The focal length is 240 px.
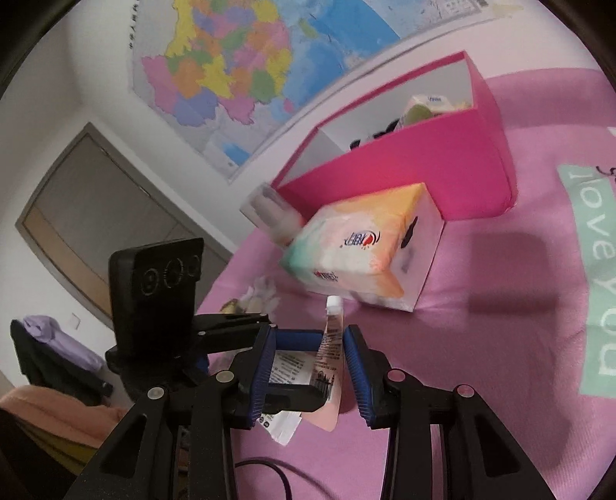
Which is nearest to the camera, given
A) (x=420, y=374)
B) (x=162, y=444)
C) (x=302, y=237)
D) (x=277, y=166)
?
(x=162, y=444)

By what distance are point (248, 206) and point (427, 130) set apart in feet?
0.569

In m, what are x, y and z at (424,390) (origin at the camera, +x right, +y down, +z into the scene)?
(0.040, 0.043, 0.069)

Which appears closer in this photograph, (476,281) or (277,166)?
(476,281)

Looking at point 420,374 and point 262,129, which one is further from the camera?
point 262,129

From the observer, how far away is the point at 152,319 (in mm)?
117

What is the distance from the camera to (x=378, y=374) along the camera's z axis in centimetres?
7.9

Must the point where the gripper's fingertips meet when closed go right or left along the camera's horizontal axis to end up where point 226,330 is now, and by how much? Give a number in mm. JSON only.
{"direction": "left", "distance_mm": 66}

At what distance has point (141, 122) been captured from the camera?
25.80 inches

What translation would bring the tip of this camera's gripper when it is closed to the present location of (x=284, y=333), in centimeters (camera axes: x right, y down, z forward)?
(-1.9, 1.1, 4.1)

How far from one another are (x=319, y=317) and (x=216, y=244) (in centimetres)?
131.9

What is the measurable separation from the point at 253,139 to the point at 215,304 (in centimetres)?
38.9

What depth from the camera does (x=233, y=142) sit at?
540 mm

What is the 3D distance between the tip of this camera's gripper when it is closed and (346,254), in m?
0.052

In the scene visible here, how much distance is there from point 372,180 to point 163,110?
778 mm

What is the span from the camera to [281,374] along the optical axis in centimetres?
16.7

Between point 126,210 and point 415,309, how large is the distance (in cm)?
149.6

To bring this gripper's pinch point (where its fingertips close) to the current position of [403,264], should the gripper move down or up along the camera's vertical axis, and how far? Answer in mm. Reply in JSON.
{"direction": "up", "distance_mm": 39}

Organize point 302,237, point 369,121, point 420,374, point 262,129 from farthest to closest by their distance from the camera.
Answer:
1. point 262,129
2. point 369,121
3. point 302,237
4. point 420,374

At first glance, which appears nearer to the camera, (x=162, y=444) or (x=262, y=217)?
(x=162, y=444)

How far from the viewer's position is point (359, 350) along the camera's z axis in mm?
95

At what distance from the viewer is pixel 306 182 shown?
0.215 m

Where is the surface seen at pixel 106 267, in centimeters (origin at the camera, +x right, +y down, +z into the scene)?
(-116.9, -1.0, 99.3)

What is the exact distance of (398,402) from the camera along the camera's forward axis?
67 millimetres

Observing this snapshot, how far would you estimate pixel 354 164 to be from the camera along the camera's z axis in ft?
0.536

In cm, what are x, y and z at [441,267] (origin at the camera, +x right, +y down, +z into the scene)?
(9.1, -0.1, 14.5)

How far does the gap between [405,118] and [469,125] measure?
0.253 ft
